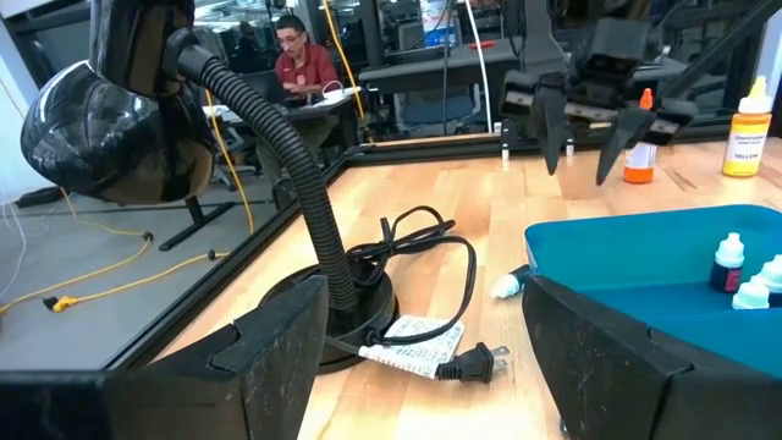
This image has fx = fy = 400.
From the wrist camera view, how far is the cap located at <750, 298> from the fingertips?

I estimate 27.8 centimetres.

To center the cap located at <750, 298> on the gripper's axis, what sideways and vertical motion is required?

You'd move 22.9 centimetres right and 8.2 centimetres down.

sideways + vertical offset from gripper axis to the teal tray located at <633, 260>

Move 18.9 centimetres right and 8.6 centimetres down.

